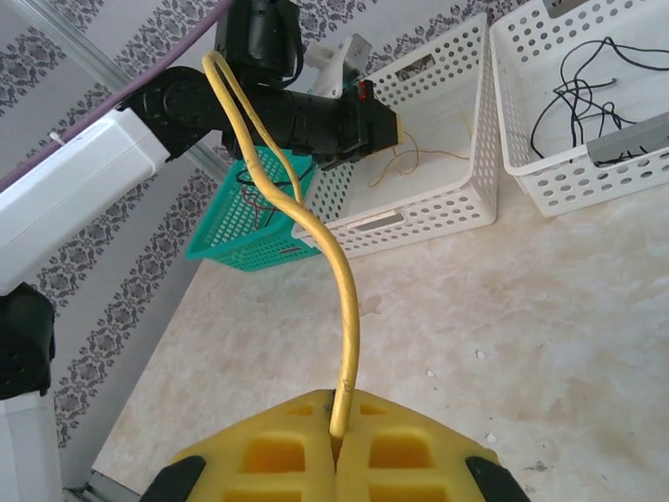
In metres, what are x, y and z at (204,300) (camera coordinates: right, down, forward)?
(-0.252, 0.087, 0.794)

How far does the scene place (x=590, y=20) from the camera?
49.6cm

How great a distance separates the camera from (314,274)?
24.03 inches

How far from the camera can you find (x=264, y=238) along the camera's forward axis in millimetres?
586

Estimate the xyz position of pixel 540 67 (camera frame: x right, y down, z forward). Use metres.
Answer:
(0.272, -0.248, 0.537)

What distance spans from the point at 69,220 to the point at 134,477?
46.3cm

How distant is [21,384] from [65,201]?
149 mm

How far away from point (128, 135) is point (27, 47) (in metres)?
0.700

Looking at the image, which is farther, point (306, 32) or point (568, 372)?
point (306, 32)

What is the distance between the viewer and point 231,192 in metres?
0.781

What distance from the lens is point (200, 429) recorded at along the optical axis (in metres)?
0.569

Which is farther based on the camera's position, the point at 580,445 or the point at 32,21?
the point at 32,21

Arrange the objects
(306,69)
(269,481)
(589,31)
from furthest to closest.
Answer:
(306,69) > (589,31) > (269,481)

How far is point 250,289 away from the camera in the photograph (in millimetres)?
705

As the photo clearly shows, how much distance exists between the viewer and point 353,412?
0.257 feet

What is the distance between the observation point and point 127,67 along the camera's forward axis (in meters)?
0.868

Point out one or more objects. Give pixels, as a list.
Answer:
- yellow cable (350, 315)

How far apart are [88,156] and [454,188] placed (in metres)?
0.316
